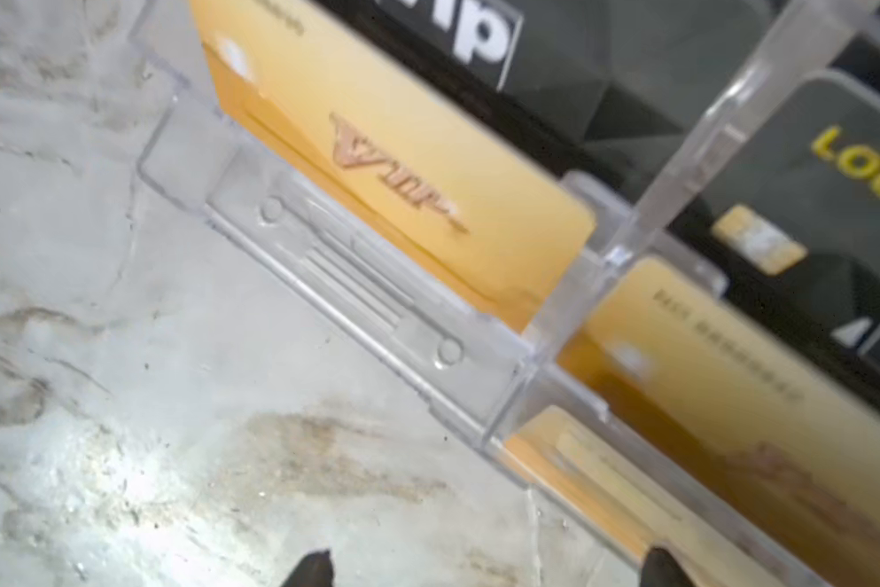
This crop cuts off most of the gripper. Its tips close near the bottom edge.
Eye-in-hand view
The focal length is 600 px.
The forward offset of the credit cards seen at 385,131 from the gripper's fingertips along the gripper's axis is 4.0 cm.
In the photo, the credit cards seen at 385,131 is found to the left of the gripper.
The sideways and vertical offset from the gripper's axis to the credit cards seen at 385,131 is 1.7 cm left and 5.7 cm up.
